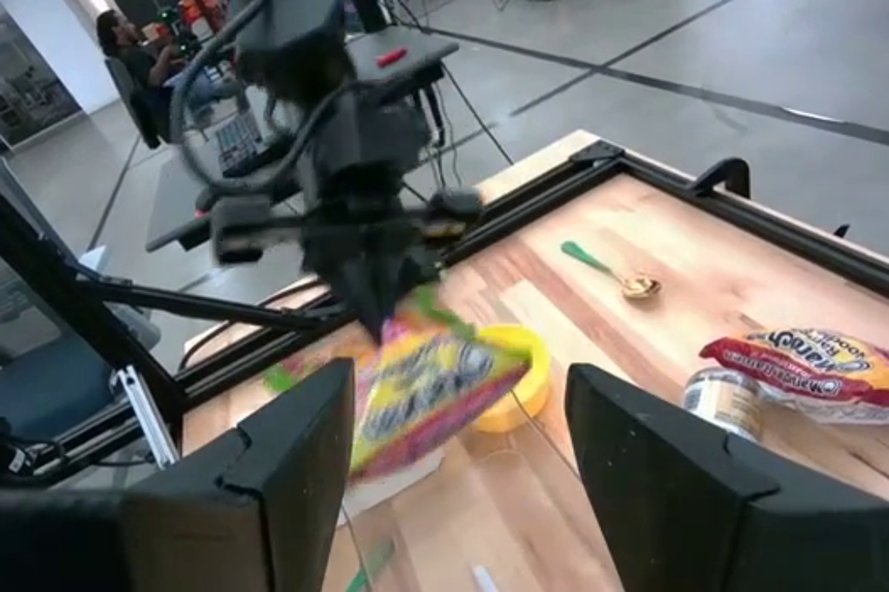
* **Up/down to aim the fingers at the small bottle (camera frame):** down
* **approach-axis distance from fingertips to the small bottle:** 269 millimeters
* **sideways alignment to the small bottle:** 228 millimeters right
* **the packet at pixel column 825, row 373 left-right offset from the gripper axis:** 290 millimeters right
